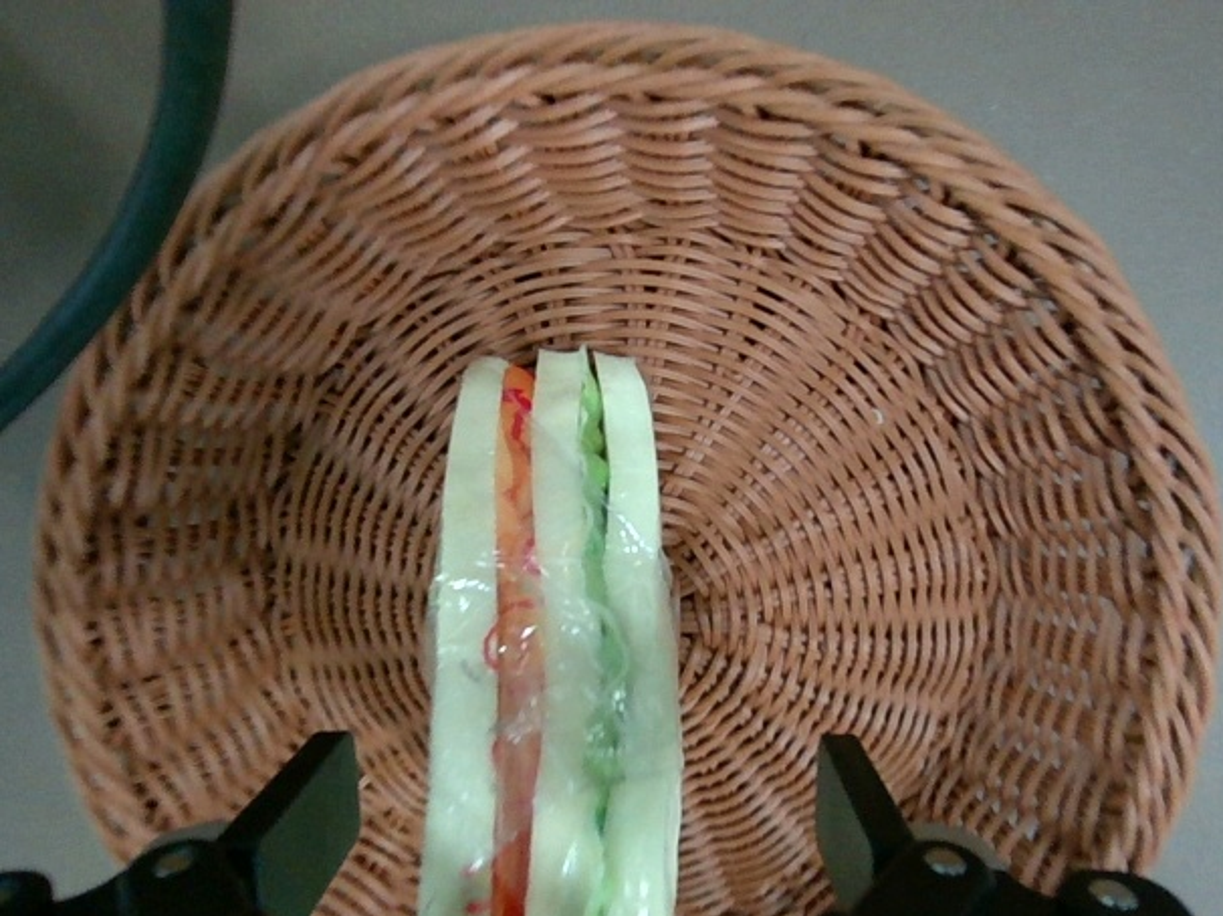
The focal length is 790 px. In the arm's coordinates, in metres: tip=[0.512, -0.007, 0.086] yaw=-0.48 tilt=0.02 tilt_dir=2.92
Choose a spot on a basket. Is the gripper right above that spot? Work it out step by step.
Basket: pixel (909, 404)
Going straight down, the gripper lands at: (593, 745)
Error right in the image: about 0.084 m
Error up in the image: about 0.065 m
Image right, in the arm's axes = (cos(yaw), sin(yaw)) = (cos(-0.48), sin(-0.48)) = (0.887, -0.462)
Image up, in the arm's axes = (-sin(yaw), cos(yaw)) = (0.462, 0.887)
Move = error right * image right + error up * image up = 0.084 * (0.887, -0.462) + 0.065 * (0.462, 0.887) = (0.105, 0.019) m
Target = tip + move = (0.512, -0.007) + (0.105, 0.019) = (0.617, 0.012) m
Distance to move = sqrt(0.105^2 + 0.019^2) = 0.107 m
Lined up (within 0.02 m)? 0.107 >= 0.02, so no
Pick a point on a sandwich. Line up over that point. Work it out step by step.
Sandwich: pixel (545, 666)
Going straight down, the gripper lands at: (593, 745)
Error right in the image: about -0.009 m
Error up in the image: about 0.018 m
Image right, in the arm's axes = (cos(yaw), sin(yaw)) = (cos(-0.48), sin(-0.48)) = (0.887, -0.462)
Image up, in the arm's axes = (-sin(yaw), cos(yaw)) = (0.462, 0.887)
Move = error right * image right + error up * image up = -0.009 * (0.887, -0.462) + 0.018 * (0.462, 0.887) = (0.000, 0.020) m
Target = tip + move = (0.512, -0.007) + (0.000, 0.020) = (0.512, 0.013) m
Distance to move = sqrt(0.000^2 + 0.020^2) = 0.02000 m
Lined up before moving (within 0.02 m)? 0.02000 >= 0.02, so no
